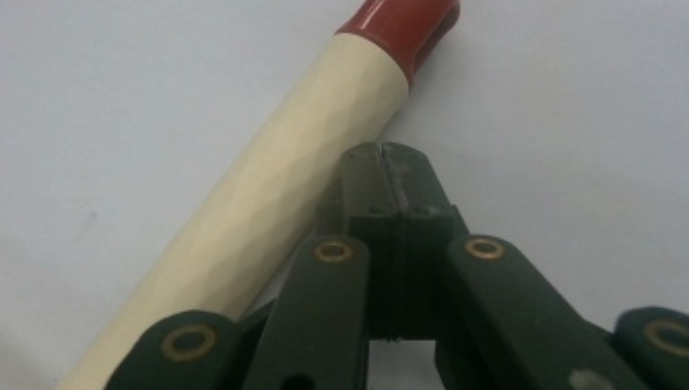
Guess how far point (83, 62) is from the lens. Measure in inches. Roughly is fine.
5 in.
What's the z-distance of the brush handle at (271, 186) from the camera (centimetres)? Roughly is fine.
It's roughly 9 cm from the lens.
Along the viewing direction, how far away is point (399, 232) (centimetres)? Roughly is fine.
8 cm or so.
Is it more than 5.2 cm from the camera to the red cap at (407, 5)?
Yep
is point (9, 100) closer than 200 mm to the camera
Yep
